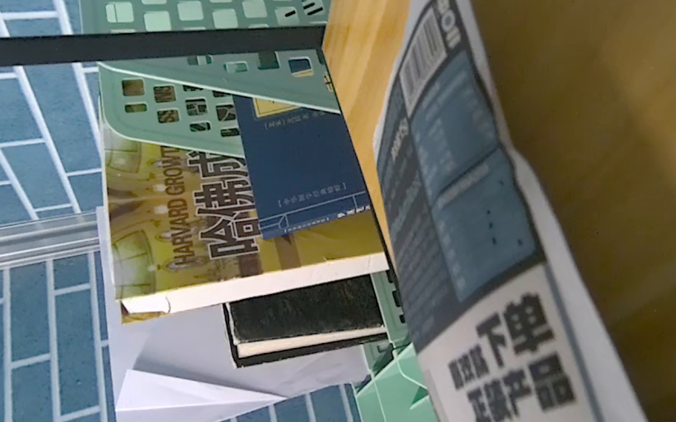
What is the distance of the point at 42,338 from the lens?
652 millimetres

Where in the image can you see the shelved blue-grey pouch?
[480,244]

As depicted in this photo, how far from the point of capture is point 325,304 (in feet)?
1.52

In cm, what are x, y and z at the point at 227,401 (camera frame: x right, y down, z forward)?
(-9.1, 15.2, 51.9)

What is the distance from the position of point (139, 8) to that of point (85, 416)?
42.6 cm

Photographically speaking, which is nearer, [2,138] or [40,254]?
[2,138]

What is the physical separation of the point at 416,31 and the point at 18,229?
647 millimetres

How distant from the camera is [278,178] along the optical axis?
1.332ft

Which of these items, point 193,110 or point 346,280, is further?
point 346,280

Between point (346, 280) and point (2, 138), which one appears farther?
point (2, 138)

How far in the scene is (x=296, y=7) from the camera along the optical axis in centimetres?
38.9

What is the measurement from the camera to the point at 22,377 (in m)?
0.63

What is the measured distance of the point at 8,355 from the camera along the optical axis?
64.1 centimetres

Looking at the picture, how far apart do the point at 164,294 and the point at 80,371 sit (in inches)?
13.03

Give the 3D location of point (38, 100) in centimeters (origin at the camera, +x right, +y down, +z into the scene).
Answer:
(-24.6, -8.9, 49.5)

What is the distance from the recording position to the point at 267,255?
0.40m

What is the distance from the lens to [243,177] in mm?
421

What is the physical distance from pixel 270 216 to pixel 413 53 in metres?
0.28
